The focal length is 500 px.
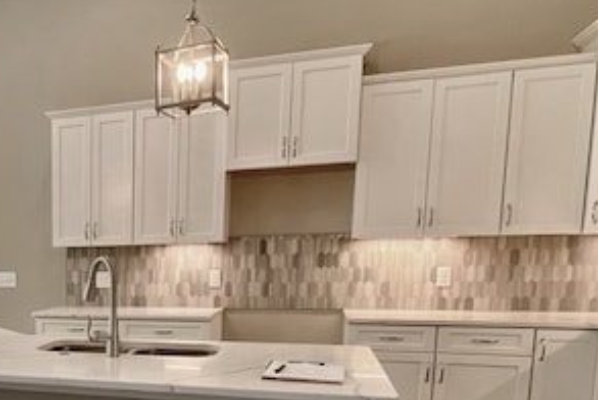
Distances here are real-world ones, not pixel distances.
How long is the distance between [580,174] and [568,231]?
1.04 feet

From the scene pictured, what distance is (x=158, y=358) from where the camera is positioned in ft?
5.81

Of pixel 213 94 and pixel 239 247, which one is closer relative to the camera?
pixel 213 94

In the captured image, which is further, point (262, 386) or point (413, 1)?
point (413, 1)

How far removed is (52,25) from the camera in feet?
12.5

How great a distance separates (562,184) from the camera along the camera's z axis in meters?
3.18

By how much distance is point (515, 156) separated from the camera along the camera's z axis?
3.21 m

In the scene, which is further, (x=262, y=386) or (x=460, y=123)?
(x=460, y=123)

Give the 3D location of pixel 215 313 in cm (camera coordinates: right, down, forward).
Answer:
(-58, 77, 325)

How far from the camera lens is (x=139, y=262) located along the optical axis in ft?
11.8

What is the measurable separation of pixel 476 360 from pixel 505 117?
138 centimetres

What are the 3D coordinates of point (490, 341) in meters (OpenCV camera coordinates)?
(1.01, 0.81, 2.97)

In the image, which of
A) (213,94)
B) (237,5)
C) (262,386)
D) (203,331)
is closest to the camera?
(262,386)

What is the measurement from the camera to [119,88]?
371cm

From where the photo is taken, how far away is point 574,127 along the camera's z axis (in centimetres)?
319

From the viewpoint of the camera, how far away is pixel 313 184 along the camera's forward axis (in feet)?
11.6

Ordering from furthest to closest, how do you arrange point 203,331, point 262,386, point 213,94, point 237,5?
point 237,5, point 203,331, point 213,94, point 262,386

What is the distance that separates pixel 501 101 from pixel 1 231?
3673mm

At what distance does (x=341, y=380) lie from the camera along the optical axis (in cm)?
145

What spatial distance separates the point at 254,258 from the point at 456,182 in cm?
135

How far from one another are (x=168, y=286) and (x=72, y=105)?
1.61m

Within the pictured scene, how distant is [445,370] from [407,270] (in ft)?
2.34

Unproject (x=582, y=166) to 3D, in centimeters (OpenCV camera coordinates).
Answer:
(149, -15, 317)
